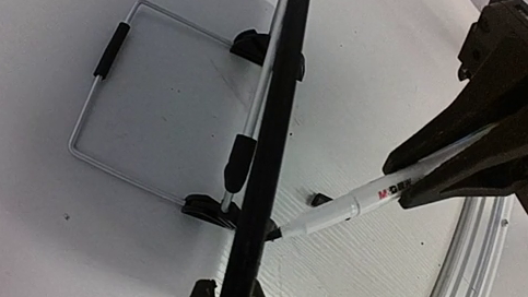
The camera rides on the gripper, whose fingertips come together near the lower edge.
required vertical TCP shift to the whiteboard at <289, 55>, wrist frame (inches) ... up: 2.4
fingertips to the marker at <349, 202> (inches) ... 2.3
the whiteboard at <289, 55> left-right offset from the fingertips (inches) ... right: 0.5
